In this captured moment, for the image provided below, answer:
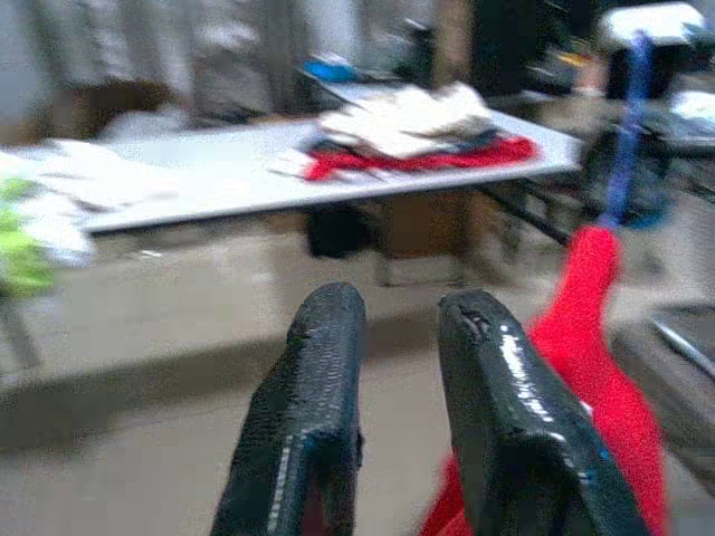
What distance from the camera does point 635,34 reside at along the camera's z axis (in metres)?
0.266

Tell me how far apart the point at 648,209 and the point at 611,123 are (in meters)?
0.062

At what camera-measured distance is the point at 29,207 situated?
738 mm

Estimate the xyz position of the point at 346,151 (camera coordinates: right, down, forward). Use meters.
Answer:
(-0.025, -0.259, 0.986)

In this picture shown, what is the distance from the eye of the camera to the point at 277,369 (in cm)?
7.2

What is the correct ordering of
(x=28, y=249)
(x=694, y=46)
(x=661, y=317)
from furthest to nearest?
(x=661, y=317) → (x=28, y=249) → (x=694, y=46)

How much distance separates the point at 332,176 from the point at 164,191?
32.9 centimetres

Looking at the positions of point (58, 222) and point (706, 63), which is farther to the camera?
point (58, 222)

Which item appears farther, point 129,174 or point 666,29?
point 129,174

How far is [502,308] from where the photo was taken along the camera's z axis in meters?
0.082

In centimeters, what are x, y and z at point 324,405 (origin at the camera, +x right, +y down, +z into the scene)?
(-0.5, 1.8, 6.1)

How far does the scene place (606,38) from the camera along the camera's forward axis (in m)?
0.274

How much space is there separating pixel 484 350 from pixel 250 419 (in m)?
0.037

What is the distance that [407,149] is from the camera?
933mm

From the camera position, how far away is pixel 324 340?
2.84 inches

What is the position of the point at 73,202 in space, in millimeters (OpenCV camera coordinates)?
(-503, -118, 789)

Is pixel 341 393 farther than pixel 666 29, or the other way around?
pixel 666 29

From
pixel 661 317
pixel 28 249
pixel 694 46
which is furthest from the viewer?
pixel 661 317

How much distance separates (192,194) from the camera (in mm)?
870

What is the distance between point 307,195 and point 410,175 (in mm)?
221

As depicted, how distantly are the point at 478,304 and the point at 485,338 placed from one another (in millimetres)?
11

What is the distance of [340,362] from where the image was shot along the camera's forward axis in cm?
6.8

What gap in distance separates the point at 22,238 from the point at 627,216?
822 mm
